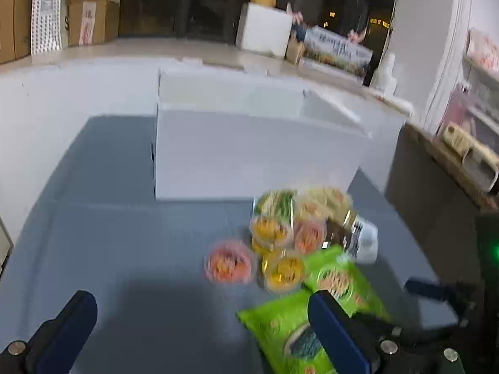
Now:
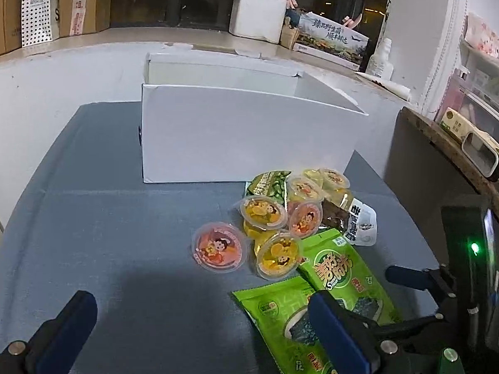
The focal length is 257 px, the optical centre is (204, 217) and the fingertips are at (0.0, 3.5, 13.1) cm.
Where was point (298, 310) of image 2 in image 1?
[299, 326]
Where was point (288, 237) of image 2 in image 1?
[294, 254]
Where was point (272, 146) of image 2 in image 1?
[278, 165]
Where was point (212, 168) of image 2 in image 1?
[222, 186]
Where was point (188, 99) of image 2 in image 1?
[202, 121]
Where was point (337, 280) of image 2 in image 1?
[338, 294]
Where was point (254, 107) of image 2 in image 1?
[264, 130]
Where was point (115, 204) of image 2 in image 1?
[128, 219]
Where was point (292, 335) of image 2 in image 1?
[291, 351]
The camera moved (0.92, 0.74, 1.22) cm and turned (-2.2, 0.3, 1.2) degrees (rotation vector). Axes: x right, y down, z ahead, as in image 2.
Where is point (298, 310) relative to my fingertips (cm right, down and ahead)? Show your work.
Same point in image 1: (299, 326)
Lens distortion: too large to triangulate
Depth ≈ 18.8 cm
Right of the camera ≈ 7.6 cm
Down from the camera ≈ 7.5 cm
Offset = (right, down, depth) − fingertips = (7.6, 7.5, 18.8) − (0.0, 3.5, 13.1) = (7.6, 4.0, 5.7) cm
Between the fingers? no
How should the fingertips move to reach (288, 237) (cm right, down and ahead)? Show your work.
Same point in image 1: (294, 254)
Lens distortion: small
Without the rotation = (294, 254) rotated by (2.2, -0.3, -1.2) degrees = (293, 242)
Shift in x = 293 − 288 = 5 px, too small to triangulate
Depth ≈ 20.8 cm
Right of the camera ≈ 7.1 cm
Down from the camera ≈ 1.6 cm
Offset = (right, down, depth) − fingertips = (7.1, 1.6, 20.8) − (0.0, 3.5, 13.1) = (7.1, -1.9, 7.7) cm
Between the fingers? no
